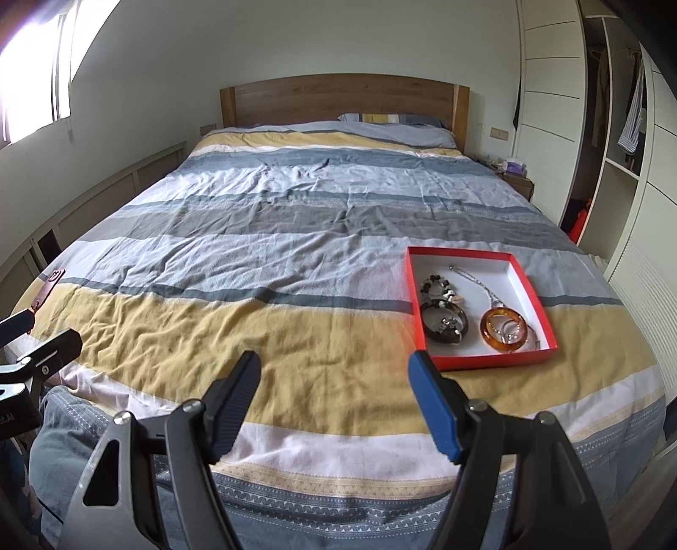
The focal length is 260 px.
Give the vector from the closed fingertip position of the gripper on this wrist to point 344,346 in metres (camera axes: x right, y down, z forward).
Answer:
(0.010, 0.040, 0.184)

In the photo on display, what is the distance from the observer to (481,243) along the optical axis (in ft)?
1.601

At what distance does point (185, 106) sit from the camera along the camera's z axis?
60.59 inches

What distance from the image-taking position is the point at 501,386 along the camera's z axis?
9.90 inches

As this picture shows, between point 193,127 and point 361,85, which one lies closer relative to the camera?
point 361,85

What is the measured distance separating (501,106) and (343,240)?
2.027 meters

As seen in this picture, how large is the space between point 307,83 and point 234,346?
1894mm

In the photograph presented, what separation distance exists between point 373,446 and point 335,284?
24.7 cm

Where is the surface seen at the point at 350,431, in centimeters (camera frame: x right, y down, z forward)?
(1.6, 14.8, 23.2)

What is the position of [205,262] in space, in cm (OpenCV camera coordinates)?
(-24.3, -4.1, 44.4)

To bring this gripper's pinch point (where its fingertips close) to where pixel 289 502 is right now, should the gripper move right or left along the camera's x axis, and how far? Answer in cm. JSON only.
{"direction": "left", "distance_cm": 3.9}

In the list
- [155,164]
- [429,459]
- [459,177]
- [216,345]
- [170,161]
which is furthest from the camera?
[170,161]

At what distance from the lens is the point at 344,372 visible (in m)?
0.289

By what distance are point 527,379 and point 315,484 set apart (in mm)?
281

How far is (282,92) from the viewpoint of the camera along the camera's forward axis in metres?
1.480

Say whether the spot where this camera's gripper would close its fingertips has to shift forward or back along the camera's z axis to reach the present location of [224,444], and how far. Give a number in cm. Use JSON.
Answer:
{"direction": "back", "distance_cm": 6.2}

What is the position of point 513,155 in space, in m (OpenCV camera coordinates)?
(1.471, -1.064, 1.569)

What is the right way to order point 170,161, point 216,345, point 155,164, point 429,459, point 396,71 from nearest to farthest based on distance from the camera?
1. point 429,459
2. point 216,345
3. point 396,71
4. point 155,164
5. point 170,161

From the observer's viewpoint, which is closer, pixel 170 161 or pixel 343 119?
pixel 343 119

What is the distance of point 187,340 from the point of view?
1.017ft

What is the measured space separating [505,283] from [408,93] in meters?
1.705

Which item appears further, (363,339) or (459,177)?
(459,177)

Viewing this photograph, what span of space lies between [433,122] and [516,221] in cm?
128.1

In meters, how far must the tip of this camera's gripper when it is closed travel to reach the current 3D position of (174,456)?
0.092

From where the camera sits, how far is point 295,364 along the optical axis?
29.6 centimetres

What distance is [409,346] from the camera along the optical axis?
0.313 meters

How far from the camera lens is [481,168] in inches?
40.41
